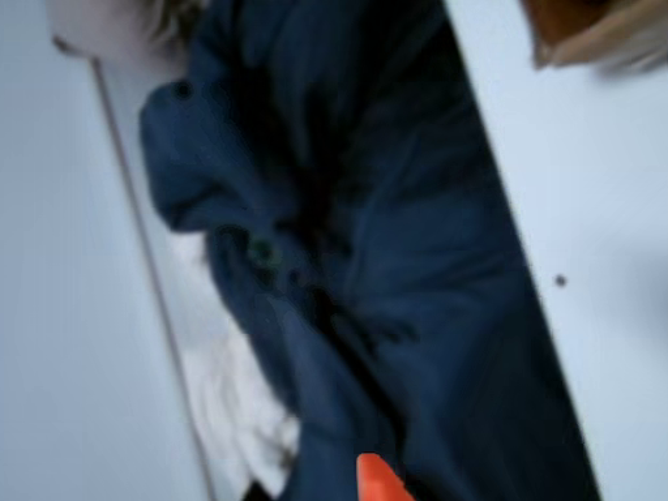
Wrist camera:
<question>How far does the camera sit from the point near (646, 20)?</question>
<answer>About 0.143 m from the camera.</answer>
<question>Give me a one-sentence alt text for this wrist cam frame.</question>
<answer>Blurry, tilted view of crumpled dark fabric between pale surfaces.</answer>
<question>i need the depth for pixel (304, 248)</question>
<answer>The camera is 0.547 m from pixel (304, 248).</answer>
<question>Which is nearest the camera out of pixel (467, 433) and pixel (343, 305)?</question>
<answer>I'd say pixel (467, 433).</answer>
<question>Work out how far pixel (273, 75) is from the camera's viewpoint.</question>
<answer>Estimated at 0.483 m.</answer>
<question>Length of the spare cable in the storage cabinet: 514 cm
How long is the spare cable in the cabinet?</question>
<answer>514 cm</answer>
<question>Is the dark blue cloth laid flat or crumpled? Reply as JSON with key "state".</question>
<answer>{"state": "crumpled"}</answer>
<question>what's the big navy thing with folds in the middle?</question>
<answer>dark blue fabric, maybe a garment</answer>
